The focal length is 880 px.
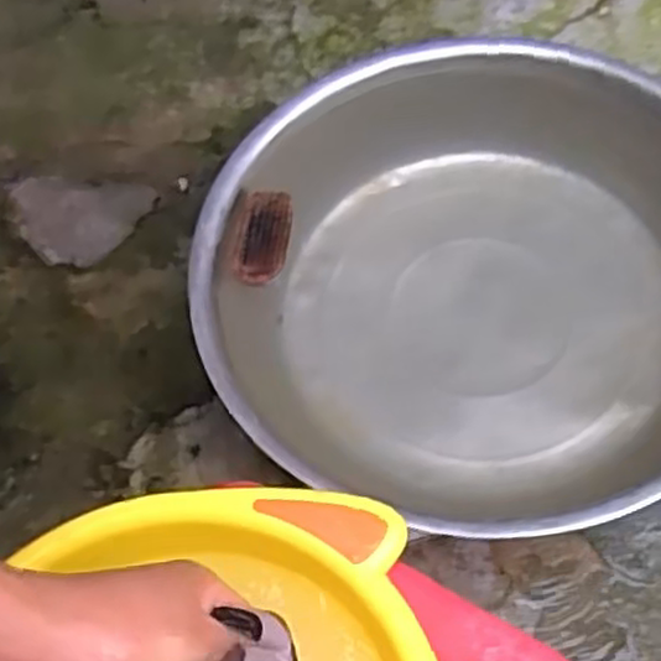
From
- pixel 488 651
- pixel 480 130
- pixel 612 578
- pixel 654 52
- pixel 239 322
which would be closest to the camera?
pixel 488 651

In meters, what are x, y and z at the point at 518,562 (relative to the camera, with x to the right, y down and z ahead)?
(0.214, 0.264, 0.964)

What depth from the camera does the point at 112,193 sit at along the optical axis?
4.298ft

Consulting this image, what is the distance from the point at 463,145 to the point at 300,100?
216 millimetres

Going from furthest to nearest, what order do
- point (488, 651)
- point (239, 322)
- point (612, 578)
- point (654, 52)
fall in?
1. point (654, 52)
2. point (239, 322)
3. point (612, 578)
4. point (488, 651)

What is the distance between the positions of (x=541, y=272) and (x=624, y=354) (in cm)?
14.8

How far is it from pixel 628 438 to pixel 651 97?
42.0 centimetres

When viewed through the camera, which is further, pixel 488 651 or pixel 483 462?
pixel 483 462

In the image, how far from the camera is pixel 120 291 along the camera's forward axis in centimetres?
121.9

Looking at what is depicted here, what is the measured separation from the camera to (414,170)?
1166 mm

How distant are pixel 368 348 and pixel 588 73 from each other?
0.44 metres

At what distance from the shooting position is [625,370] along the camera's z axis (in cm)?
100.1

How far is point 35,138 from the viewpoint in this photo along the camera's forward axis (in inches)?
54.65

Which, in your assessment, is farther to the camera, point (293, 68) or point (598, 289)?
point (293, 68)

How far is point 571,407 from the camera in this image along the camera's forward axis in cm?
99.6

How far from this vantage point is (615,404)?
0.98m

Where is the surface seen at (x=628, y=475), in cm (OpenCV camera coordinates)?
(32.9, 16.1, 93.8)

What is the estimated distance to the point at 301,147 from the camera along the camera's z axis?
1.15 metres

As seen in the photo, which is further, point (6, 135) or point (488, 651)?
point (6, 135)

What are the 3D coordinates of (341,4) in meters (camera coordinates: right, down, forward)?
(0.019, -0.491, 1.391)

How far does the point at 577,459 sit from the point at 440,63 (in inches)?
20.67

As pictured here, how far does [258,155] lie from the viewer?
44.08 inches

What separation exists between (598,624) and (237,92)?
91.9cm
